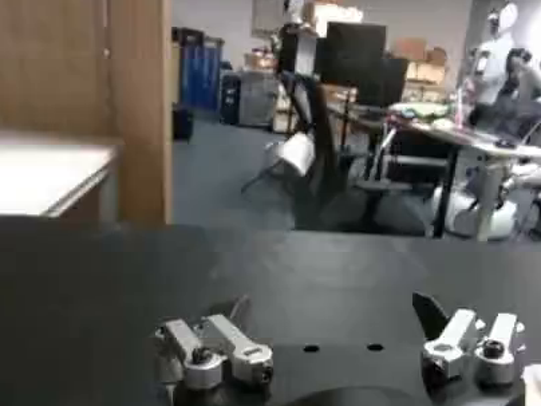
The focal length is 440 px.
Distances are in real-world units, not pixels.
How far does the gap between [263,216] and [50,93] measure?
1895mm

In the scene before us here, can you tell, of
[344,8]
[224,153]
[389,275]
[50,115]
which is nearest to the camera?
[389,275]

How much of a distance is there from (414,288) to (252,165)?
3.92m

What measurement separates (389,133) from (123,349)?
2.10m

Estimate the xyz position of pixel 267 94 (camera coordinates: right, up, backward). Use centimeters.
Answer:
(-3.1, 154.5, -631.5)

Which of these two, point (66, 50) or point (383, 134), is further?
point (383, 134)

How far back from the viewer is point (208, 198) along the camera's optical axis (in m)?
3.34

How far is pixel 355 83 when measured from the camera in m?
2.37

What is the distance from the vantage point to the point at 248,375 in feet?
0.41

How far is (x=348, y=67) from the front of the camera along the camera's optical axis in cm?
236.4

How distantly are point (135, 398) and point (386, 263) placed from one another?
0.35m

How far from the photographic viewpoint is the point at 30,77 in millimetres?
1311

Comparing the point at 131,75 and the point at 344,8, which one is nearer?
the point at 131,75

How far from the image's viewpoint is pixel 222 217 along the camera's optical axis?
300.5 cm

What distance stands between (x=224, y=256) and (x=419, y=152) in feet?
12.26

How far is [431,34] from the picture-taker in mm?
6281

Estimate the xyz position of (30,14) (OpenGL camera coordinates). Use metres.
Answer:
(-0.650, 0.515, -1.260)

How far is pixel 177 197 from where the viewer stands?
3.34 m

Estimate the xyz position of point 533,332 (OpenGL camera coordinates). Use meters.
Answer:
(0.272, -0.134, -0.431)

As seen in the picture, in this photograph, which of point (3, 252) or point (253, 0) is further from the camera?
point (253, 0)

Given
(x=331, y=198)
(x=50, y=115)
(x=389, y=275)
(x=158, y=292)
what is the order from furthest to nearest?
(x=331, y=198), (x=50, y=115), (x=389, y=275), (x=158, y=292)

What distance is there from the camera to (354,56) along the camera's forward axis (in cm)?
233.8

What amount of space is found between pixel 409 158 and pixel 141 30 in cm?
329.6
